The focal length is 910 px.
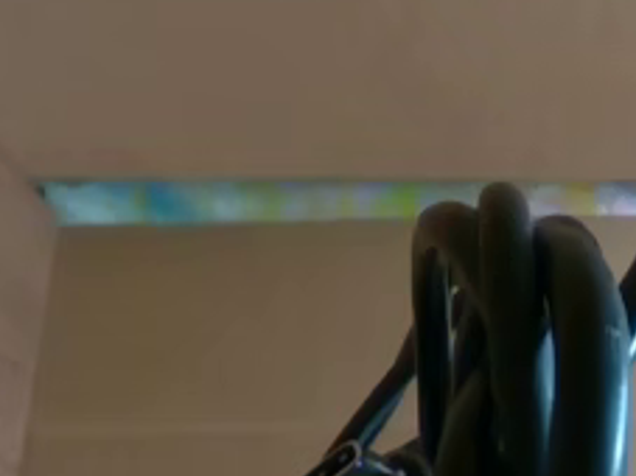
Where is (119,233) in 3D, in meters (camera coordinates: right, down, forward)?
(-0.189, -0.001, 0.968)

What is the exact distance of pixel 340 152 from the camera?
82.9cm

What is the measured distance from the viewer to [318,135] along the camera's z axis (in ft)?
2.66

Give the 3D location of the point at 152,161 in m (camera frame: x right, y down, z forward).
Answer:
(-0.141, -0.066, 0.876)

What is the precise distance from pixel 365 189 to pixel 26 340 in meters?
0.34

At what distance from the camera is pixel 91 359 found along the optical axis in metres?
0.91

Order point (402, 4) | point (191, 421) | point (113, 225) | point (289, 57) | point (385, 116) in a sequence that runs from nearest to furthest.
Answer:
point (402, 4), point (289, 57), point (385, 116), point (191, 421), point (113, 225)

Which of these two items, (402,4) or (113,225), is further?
(113,225)

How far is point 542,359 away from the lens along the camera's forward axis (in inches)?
3.07

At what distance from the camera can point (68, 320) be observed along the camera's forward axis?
93.1 cm

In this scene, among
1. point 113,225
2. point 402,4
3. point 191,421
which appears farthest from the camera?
point 113,225

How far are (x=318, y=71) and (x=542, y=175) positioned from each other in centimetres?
23.5

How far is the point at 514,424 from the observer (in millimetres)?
77

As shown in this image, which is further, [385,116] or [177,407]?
[177,407]

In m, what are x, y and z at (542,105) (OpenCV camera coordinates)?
(0.183, -0.109, 0.735)

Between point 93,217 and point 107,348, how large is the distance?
0.14 m

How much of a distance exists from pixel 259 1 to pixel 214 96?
127 millimetres

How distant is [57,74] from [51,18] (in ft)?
0.23

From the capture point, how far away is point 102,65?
753 mm

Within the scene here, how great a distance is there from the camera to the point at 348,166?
852mm

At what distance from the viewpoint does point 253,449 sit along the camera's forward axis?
83.8 centimetres

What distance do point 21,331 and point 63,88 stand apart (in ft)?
0.78

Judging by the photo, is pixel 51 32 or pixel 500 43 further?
pixel 51 32
